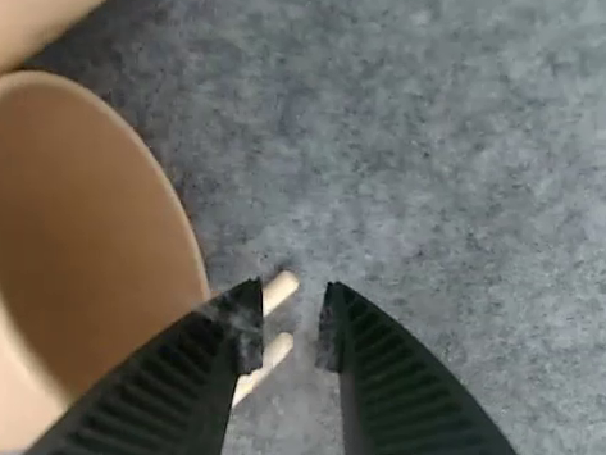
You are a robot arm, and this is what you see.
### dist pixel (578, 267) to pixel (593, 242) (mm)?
7 mm

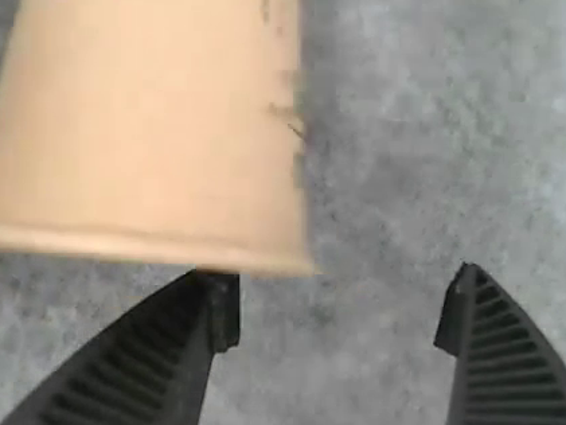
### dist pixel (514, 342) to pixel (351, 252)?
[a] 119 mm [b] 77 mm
[b]

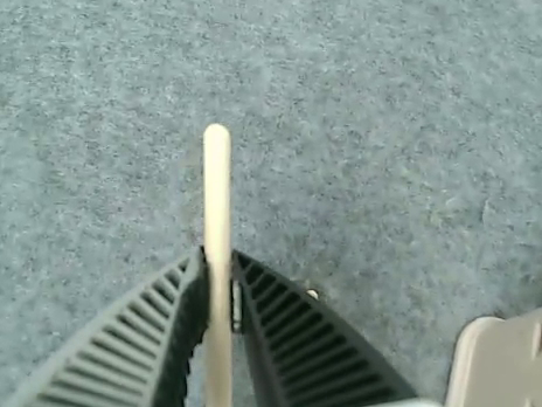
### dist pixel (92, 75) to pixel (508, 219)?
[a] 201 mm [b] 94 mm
[a]

